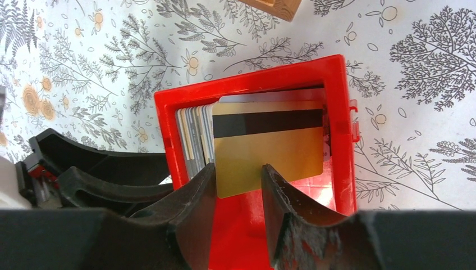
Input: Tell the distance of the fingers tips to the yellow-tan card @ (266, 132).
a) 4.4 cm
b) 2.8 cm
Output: b)
